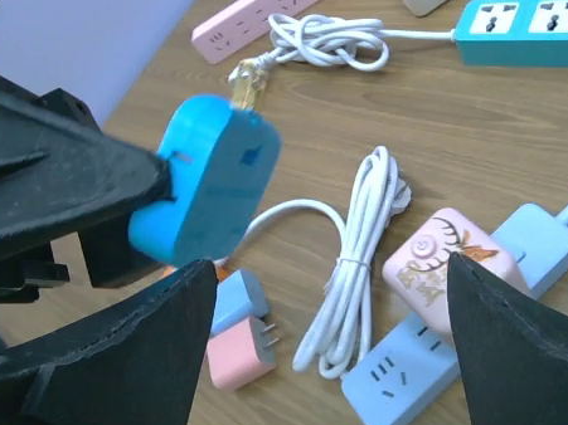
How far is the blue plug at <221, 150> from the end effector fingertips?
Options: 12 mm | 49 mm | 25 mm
49 mm
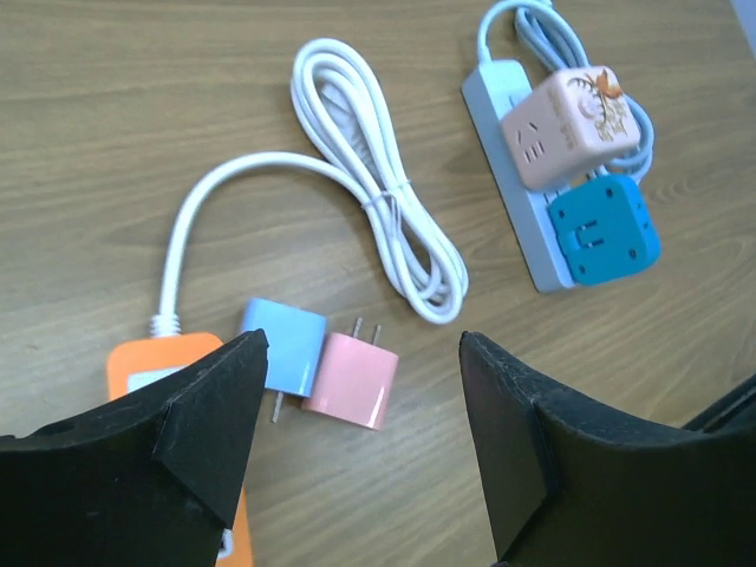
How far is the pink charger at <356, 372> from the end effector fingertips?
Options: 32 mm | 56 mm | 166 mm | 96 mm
96 mm
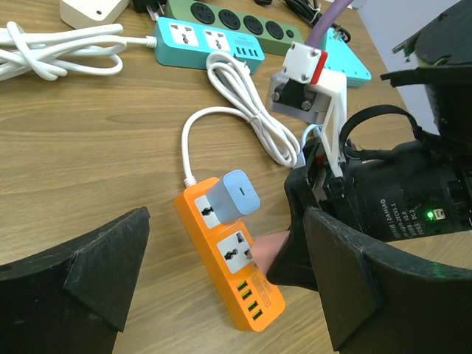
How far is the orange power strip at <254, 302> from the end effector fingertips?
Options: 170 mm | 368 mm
170 mm
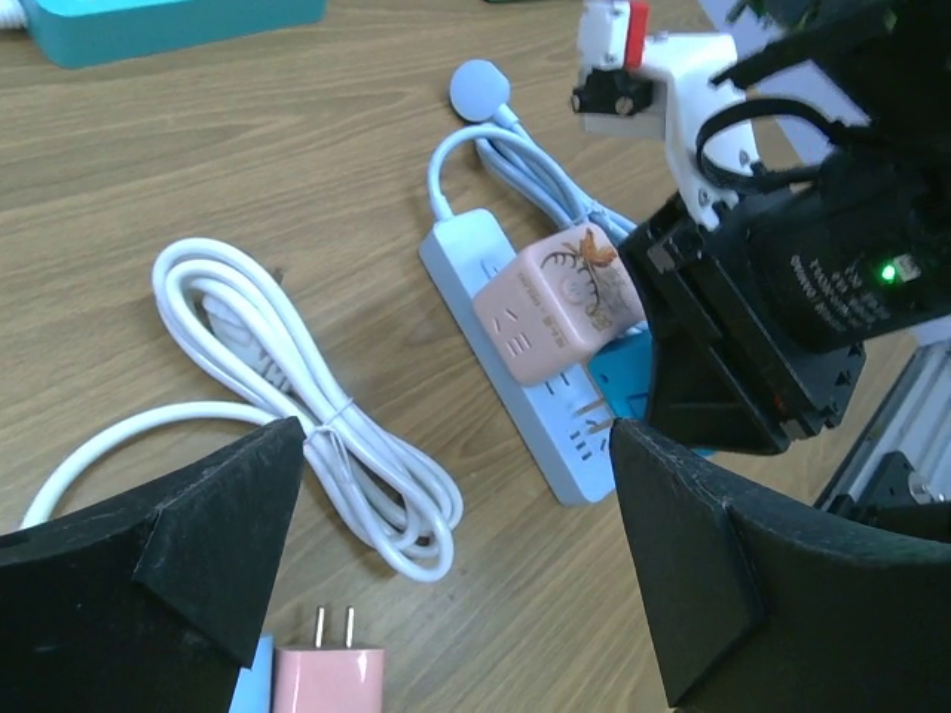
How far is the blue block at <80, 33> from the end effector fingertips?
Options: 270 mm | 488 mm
270 mm
